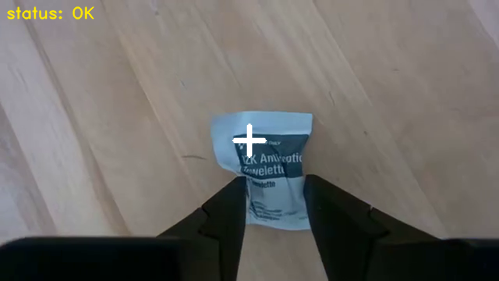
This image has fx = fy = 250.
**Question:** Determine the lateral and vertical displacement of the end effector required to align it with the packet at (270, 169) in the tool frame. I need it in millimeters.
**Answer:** 2 mm left and 7 mm up

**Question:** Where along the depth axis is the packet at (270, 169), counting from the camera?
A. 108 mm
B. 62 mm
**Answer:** A

